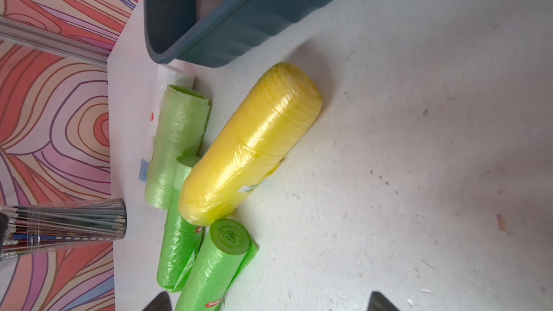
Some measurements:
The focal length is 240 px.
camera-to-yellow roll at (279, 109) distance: 6 inches
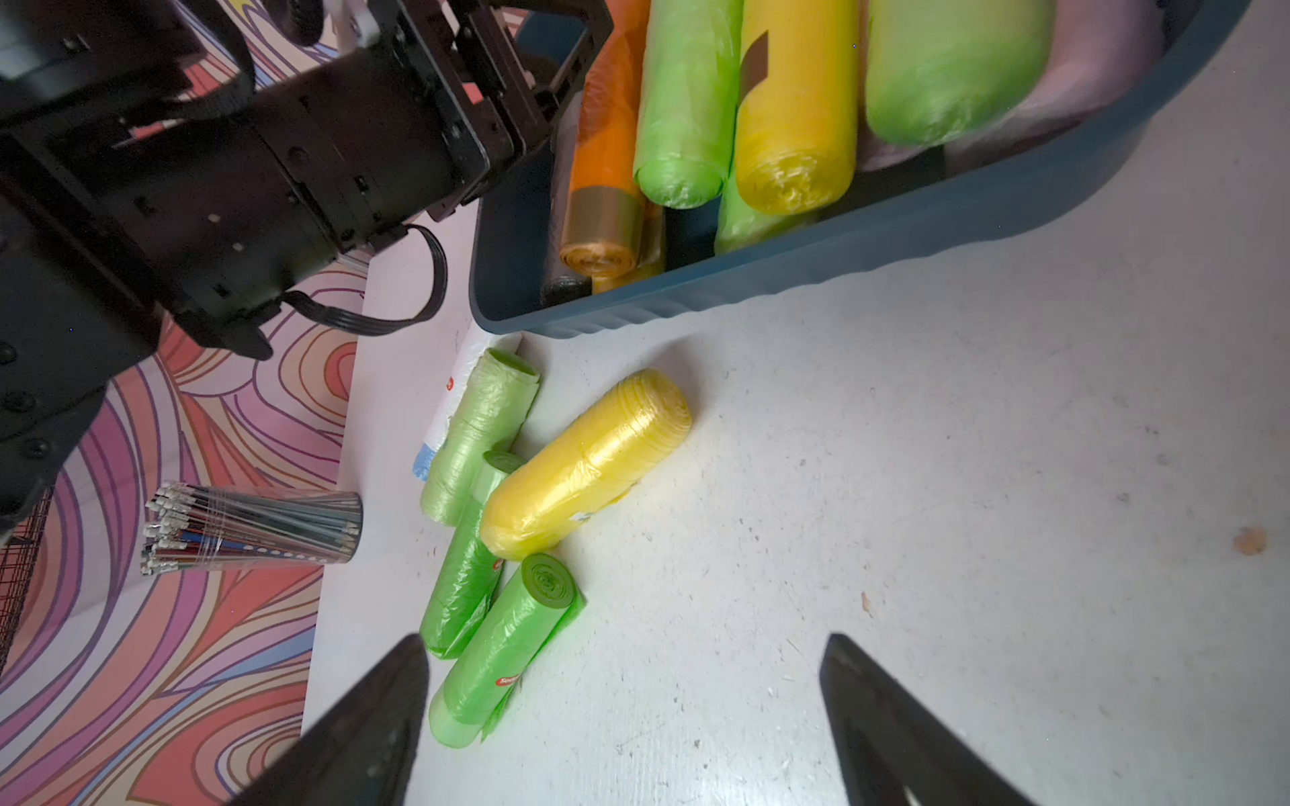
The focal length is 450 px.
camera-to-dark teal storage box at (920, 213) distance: 6 inches
